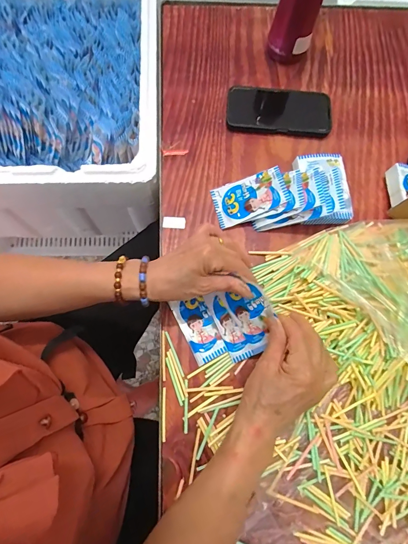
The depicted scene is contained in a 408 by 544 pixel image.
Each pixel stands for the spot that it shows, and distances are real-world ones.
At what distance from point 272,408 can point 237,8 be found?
26.74 inches

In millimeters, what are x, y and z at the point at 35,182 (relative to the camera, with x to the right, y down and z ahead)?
(-248, -132, 458)

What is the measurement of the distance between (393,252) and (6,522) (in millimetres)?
450

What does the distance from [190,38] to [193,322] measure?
50.2 centimetres

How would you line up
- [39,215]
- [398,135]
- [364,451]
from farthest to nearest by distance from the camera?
[39,215], [398,135], [364,451]

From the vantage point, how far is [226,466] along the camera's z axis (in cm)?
29.7

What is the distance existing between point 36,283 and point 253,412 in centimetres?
25.9

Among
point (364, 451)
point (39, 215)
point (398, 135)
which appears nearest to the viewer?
point (364, 451)

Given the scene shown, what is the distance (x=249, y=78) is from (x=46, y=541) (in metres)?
0.641

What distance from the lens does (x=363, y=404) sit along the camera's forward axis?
0.395 metres

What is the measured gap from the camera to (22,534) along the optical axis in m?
0.184

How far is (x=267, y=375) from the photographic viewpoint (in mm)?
314

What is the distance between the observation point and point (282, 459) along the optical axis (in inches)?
14.65

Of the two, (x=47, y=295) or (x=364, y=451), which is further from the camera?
(x=364, y=451)

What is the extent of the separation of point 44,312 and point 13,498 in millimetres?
196

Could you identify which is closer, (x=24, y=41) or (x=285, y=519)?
(x=285, y=519)

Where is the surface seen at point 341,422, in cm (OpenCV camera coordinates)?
(16.9, 18.4, 38.1)

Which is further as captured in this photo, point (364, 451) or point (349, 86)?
point (349, 86)

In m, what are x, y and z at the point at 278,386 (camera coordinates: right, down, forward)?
(0.073, 0.112, 0.305)

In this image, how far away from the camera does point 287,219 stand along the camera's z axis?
437mm

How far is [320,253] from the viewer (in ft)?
1.389

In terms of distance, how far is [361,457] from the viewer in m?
0.374

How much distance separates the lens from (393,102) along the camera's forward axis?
533mm
